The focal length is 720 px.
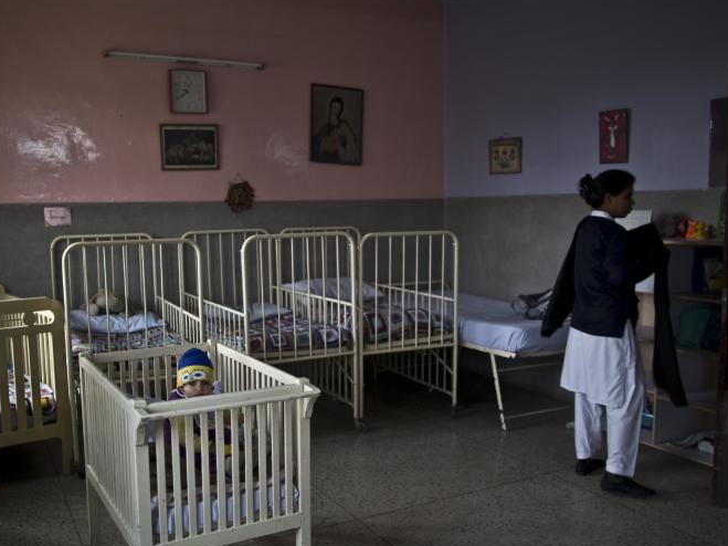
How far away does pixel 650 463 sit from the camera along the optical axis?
3.84m

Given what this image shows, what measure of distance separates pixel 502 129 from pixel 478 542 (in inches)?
138

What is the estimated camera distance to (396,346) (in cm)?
448

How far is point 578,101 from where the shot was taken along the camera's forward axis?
4955 mm

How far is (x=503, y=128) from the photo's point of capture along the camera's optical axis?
5599 millimetres

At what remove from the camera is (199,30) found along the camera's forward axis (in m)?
5.14

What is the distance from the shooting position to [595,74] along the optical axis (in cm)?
482

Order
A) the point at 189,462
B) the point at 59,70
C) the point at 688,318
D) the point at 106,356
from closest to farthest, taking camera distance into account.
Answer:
1. the point at 189,462
2. the point at 106,356
3. the point at 688,318
4. the point at 59,70

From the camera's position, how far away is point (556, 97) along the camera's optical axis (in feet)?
16.8

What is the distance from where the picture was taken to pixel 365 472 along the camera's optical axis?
3.66 m

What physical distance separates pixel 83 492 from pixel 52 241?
203 centimetres

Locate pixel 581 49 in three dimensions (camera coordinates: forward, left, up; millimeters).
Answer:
(4915, -1430, 1475)

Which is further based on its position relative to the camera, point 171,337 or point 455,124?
point 455,124

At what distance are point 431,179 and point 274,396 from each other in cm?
430

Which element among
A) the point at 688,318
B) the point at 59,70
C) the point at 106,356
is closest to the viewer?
the point at 106,356

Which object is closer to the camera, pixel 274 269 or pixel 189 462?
pixel 189 462

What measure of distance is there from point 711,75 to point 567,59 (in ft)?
3.65

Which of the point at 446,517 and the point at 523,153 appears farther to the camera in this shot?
the point at 523,153

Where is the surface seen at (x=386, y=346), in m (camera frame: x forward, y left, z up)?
(4.44, -0.13, -0.45)

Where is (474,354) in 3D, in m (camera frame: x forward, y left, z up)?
(5.84, -0.88, -0.66)

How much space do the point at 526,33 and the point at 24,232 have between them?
3794 millimetres

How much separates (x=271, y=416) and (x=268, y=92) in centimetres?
375

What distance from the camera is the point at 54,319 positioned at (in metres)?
3.44
